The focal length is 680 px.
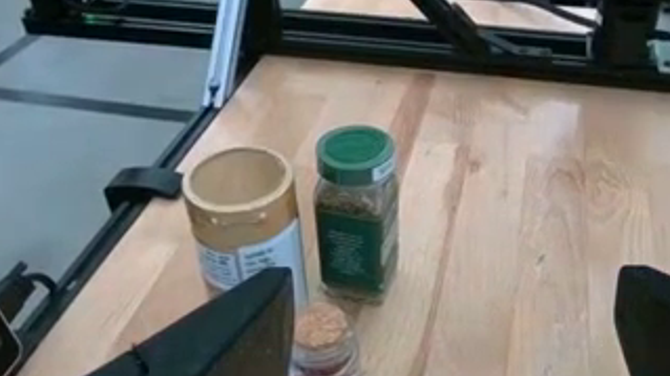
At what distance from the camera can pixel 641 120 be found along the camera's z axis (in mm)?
588

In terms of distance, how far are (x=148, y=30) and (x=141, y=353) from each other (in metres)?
0.74

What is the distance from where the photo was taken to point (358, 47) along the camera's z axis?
69.8 cm

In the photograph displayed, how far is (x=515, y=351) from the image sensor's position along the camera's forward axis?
0.40 m

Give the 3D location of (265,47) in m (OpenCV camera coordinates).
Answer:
(-0.072, -0.150, 0.721)

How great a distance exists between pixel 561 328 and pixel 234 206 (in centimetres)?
21.9

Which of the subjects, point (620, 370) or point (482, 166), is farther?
point (482, 166)

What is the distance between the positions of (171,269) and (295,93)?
25.0 centimetres

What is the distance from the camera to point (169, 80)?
249.9cm

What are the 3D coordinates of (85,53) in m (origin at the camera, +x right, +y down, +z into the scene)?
(-0.974, -0.529, 2.708)

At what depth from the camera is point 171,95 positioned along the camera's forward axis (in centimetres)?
241.6

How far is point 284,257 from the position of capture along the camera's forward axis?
37.7 cm

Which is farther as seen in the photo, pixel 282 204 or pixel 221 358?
pixel 282 204

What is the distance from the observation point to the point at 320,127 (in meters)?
0.61

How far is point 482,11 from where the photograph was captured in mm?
774

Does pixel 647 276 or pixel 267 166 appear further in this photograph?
pixel 267 166

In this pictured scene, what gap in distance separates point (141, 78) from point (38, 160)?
53.7 cm

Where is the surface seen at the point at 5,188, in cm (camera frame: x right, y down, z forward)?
(-95.5, -0.1, 203.2)

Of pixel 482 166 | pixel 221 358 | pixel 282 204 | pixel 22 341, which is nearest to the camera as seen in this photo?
pixel 221 358

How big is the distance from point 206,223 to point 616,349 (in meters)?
0.25

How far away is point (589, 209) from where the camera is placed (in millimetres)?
501

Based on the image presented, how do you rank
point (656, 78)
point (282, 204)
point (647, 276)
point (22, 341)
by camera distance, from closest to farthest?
1. point (647, 276)
2. point (282, 204)
3. point (22, 341)
4. point (656, 78)

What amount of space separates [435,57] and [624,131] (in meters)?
0.20
